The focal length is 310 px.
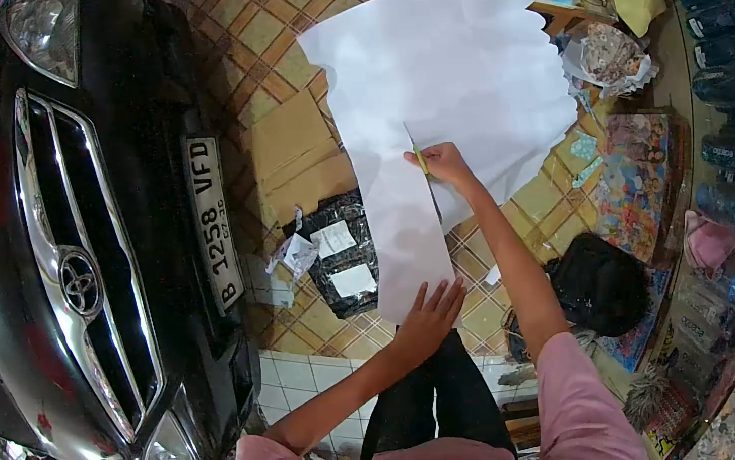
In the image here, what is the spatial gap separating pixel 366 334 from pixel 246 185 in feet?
2.562

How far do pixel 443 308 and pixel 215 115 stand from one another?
1.162m

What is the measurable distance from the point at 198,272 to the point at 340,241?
53.0 cm

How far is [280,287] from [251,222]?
30.0 cm

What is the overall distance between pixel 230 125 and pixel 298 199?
0.426 meters

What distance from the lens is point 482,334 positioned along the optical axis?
121.4 cm

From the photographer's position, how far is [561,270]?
1084 mm

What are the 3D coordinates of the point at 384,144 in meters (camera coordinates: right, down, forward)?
(0.031, -0.160, 0.569)

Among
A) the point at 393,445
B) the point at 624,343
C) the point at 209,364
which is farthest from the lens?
the point at 624,343

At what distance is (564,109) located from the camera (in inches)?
20.42

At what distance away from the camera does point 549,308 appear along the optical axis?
349 millimetres

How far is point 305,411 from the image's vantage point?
1.186ft

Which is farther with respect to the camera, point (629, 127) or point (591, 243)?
point (591, 243)

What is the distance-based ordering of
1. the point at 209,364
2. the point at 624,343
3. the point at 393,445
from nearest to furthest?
the point at 393,445 < the point at 209,364 < the point at 624,343

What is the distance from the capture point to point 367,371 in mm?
390

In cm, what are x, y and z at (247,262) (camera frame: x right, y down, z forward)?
(-51.7, 14.3, 125.6)

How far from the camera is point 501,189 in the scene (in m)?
0.695

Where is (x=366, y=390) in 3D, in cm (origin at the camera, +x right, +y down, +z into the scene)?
(-0.4, 21.3, 37.4)

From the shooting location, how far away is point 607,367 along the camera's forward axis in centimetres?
100.4

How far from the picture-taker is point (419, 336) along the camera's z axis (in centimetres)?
41.3

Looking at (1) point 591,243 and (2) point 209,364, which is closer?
(2) point 209,364

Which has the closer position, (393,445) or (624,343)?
(393,445)

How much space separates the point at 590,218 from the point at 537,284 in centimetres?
93.1
